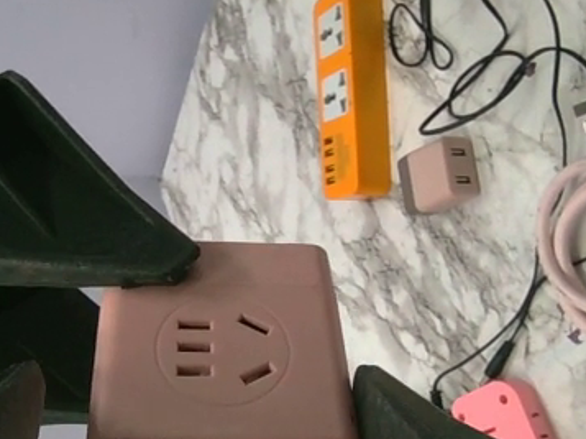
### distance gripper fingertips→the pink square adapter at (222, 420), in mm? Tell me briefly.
Distance is 16 millimetres.

